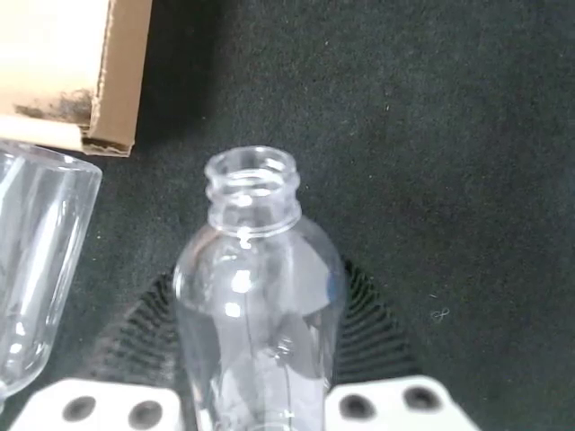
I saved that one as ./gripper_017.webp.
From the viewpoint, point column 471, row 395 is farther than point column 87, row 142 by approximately 73 mm.
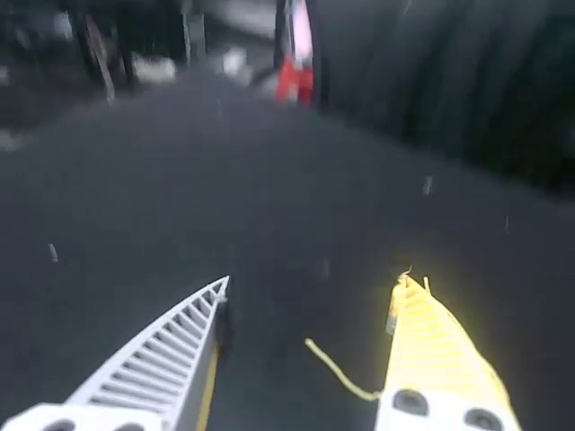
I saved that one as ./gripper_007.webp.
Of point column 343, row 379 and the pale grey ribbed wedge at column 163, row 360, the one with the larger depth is point column 343, row 379.
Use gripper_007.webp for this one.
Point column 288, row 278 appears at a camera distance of 300 mm.
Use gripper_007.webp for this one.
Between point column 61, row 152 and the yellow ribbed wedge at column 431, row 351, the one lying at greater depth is point column 61, row 152.
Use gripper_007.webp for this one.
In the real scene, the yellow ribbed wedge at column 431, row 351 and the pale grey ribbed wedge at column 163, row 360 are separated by 60 mm, point to point.
